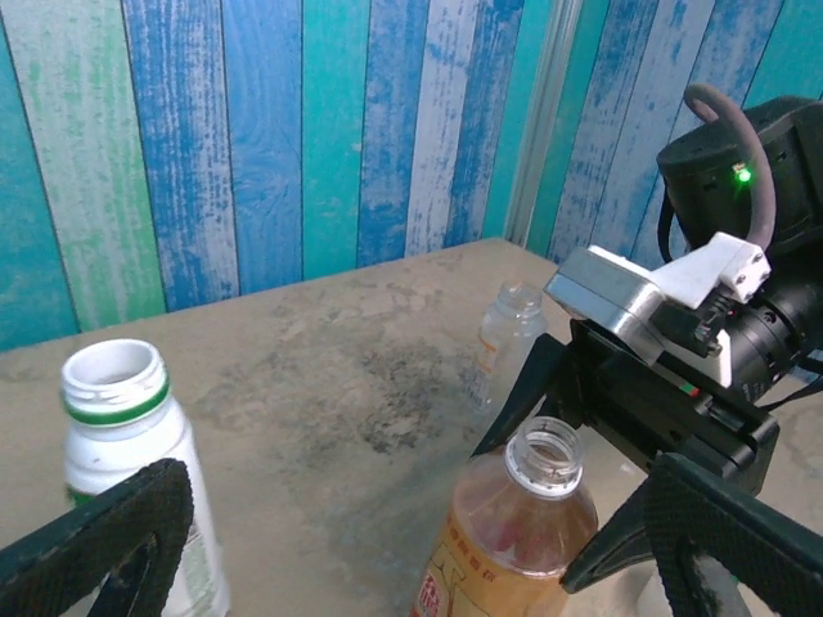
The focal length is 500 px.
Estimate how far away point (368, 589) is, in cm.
33.9
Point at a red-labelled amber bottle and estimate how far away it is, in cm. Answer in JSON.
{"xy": [521, 519], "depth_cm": 20.4}
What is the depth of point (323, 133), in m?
0.661
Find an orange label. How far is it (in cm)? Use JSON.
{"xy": [464, 584], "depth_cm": 21.8}
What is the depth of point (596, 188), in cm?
86.2
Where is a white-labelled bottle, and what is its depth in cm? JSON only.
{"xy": [512, 321], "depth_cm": 42.7}
